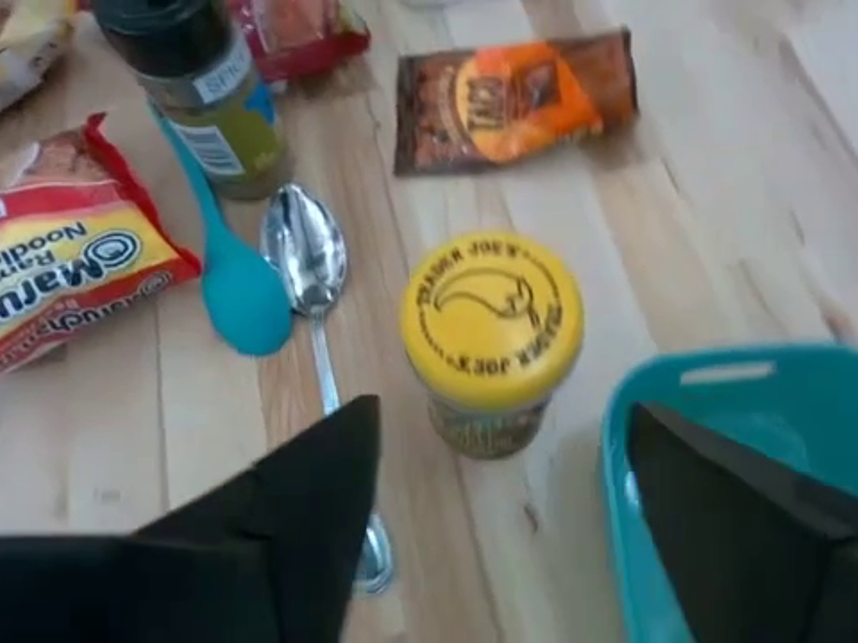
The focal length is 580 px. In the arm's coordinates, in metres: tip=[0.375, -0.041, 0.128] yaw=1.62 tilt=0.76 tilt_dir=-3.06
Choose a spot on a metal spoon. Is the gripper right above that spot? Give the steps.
Metal spoon: at (310, 268)
Where the gripper would land: (490, 503)
Error right in the image ≈ -0.079 m
Error up in the image ≈ 0.100 m
Image right, in the arm's axes = (cos(yaw), sin(yaw)) = (cos(1.62), sin(1.62)) = (-0.049, 0.999)
Image up, in the arm's axes = (-sin(yaw), cos(yaw)) = (-0.999, -0.049)
Move = error right · image right + error up · image up = -0.079 · (-0.049, 0.999) + 0.100 · (-0.999, -0.049) = (-0.096, -0.084) m
Goal = tip + move = (0.375, -0.041) + (-0.096, -0.084) = (0.279, -0.125) m
Length of the move = √((-0.096)² + (-0.084)²) = 0.128 m
Lined up (within 0.02 m)? 0.128 ≥ 0.02, so no
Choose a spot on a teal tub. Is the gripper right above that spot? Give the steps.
Teal tub: at (814, 425)
Where the gripper would land: (490, 503)
Error right in the image ≈ 0.125 m
Error up in the image ≈ 0.026 m
Image right, in the arm's axes = (cos(yaw), sin(yaw)) = (cos(1.62), sin(1.62)) = (-0.049, 0.999)
Image up, in the arm's axes = (-sin(yaw), cos(yaw)) = (-0.999, -0.049)
Move = error right · image right + error up · image up = 0.125 · (-0.049, 0.999) + 0.026 · (-0.999, -0.049) = (-0.032, 0.124) m
Goal = tip + move = (0.375, -0.041) + (-0.032, 0.124) = (0.343, 0.083) m
Length of the move = √((-0.032)² + 0.124²) = 0.128 m
Lined up (within 0.02 m)? 0.128 ≥ 0.02, so no
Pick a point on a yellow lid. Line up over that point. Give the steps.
Yellow lid: at (490, 329)
Where the gripper would land: (490, 503)
Error right in the image ≈ -0.001 m
Error up in the image ≈ 0.031 m
Image right, in the arm's axes = (cos(yaw), sin(yaw)) = (cos(1.62), sin(1.62)) = (-0.049, 0.999)
Image up, in the arm's axes = (-sin(yaw), cos(yaw)) = (-0.999, -0.049)
Move = error right · image right + error up · image up = -0.001 · (-0.049, 0.999) + 0.031 · (-0.999, -0.049) = (-0.031, -0.003) m
Goal = tip + move = (0.375, -0.041) + (-0.031, -0.003) = (0.344, -0.044) m
Length of the move = √((-0.031)² + (-0.003)²) = 0.031 m
Lined up before moving (within 0.02 m)? 0.031 ≥ 0.02, so no
